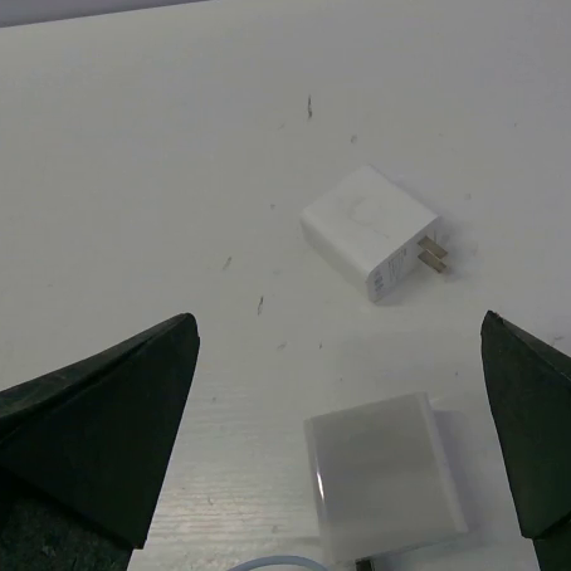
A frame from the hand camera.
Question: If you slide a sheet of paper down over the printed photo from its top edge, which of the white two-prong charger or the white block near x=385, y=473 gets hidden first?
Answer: the white two-prong charger

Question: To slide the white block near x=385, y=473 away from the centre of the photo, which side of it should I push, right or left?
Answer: left

